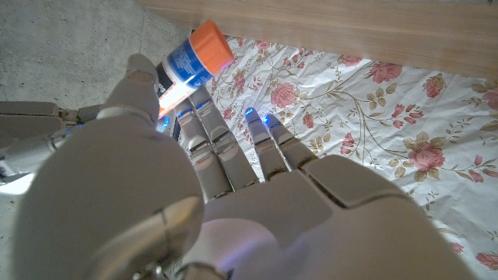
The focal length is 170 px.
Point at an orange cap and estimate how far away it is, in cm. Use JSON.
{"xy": [208, 42], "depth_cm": 9.8}
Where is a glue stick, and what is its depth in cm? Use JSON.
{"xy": [198, 59], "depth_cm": 10.2}
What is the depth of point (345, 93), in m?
0.48
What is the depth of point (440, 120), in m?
0.38
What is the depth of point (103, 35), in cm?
61.8
